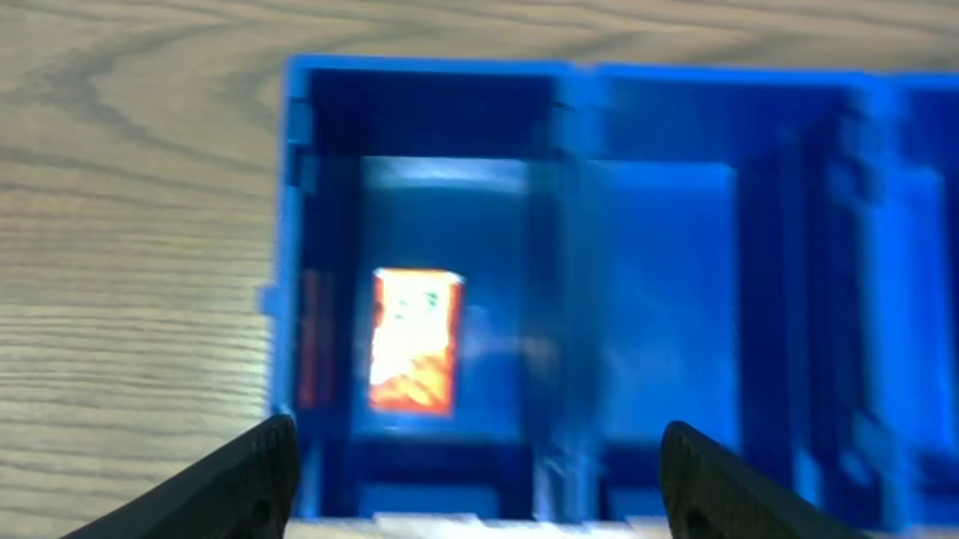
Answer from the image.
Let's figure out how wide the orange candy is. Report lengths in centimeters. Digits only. 3.9
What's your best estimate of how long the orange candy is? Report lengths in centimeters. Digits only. 6.5
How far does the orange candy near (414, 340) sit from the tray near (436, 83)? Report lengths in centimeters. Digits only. 11.2
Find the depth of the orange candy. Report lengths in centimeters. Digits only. 22.3
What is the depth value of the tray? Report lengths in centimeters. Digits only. 17.6
